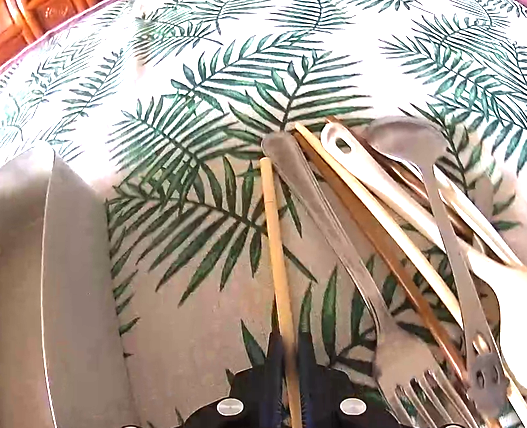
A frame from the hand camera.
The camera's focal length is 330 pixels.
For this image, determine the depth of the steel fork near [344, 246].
around 5.6 inches
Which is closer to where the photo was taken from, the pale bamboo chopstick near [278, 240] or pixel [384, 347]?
pixel [384, 347]
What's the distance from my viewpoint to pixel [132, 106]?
around 8.8 inches
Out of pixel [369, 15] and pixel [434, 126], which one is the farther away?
pixel [369, 15]
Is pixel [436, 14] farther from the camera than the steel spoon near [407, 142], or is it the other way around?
pixel [436, 14]
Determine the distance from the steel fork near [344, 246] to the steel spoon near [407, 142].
around 2.7 inches
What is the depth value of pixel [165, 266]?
around 6.0 inches
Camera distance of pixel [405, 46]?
around 8.5 inches
